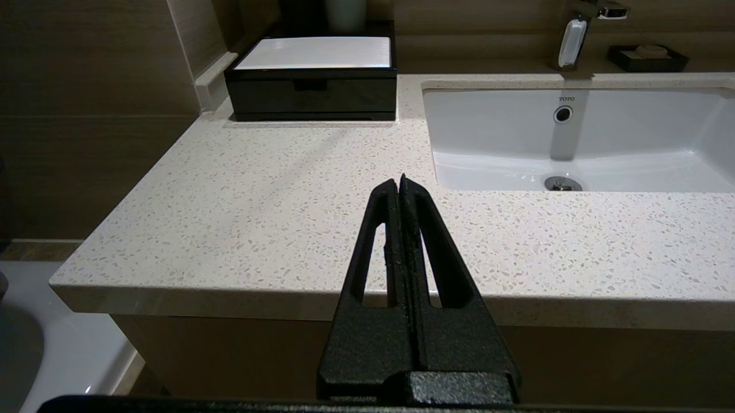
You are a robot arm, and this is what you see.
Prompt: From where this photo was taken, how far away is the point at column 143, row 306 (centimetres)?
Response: 31.0 centimetres

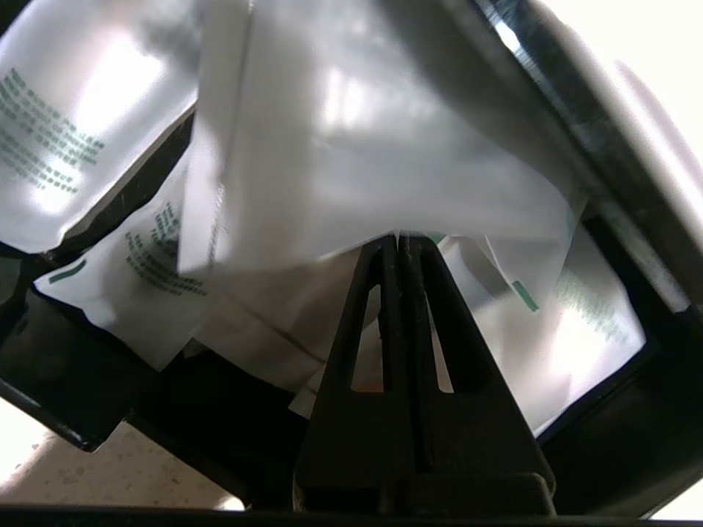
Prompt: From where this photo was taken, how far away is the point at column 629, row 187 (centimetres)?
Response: 8.4 centimetres

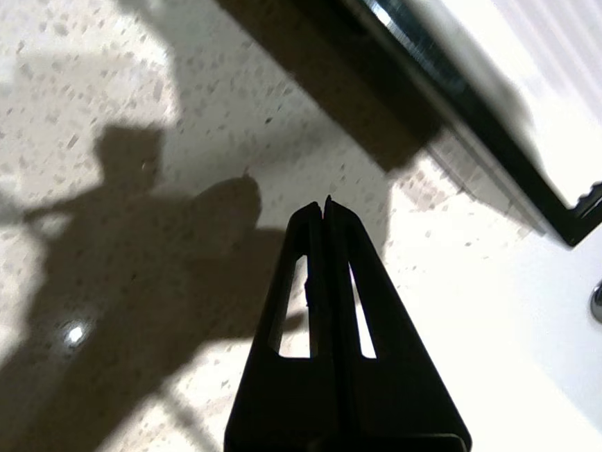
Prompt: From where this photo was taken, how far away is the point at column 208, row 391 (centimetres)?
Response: 21.6 centimetres

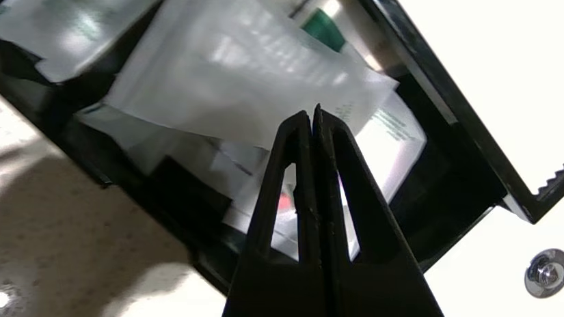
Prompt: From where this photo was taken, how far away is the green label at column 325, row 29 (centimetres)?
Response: 18.3 centimetres

